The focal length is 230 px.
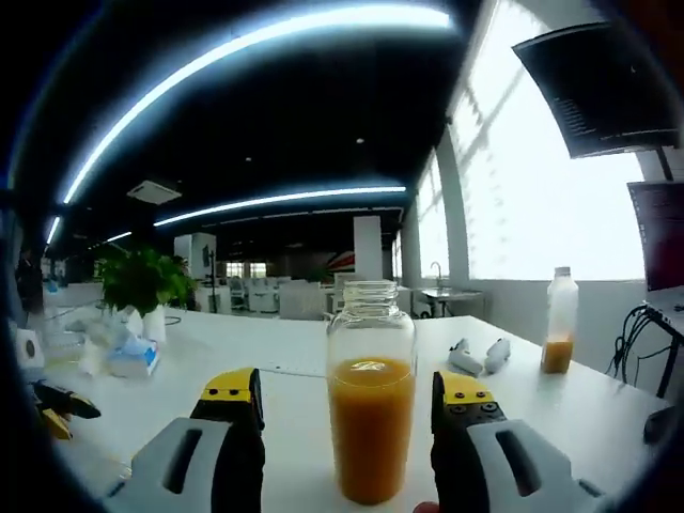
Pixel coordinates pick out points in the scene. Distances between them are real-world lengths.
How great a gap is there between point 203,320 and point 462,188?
8.160 ft

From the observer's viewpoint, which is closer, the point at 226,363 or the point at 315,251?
the point at 226,363

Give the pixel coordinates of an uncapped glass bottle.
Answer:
(371, 390)

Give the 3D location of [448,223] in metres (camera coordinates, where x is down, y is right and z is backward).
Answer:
(-0.499, 1.172, -2.591)

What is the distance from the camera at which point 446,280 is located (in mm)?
2677

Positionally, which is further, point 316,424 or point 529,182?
point 529,182

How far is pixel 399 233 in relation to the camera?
517.9 cm

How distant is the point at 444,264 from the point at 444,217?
61.9cm

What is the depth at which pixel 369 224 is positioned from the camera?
509.4 centimetres

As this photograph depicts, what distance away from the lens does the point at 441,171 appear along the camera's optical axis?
2691 millimetres

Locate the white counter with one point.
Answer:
(599, 410)

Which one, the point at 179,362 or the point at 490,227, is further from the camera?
the point at 490,227

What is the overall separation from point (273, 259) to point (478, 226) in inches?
170.48

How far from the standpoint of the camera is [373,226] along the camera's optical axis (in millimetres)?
5100

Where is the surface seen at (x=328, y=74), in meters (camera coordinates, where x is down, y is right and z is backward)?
(-2.027, -0.260, -1.773)

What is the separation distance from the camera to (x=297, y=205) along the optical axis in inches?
189.96

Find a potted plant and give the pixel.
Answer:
(140, 294)

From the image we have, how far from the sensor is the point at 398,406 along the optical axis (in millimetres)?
127

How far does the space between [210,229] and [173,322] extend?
5155 millimetres

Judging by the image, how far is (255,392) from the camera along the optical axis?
0.083 m
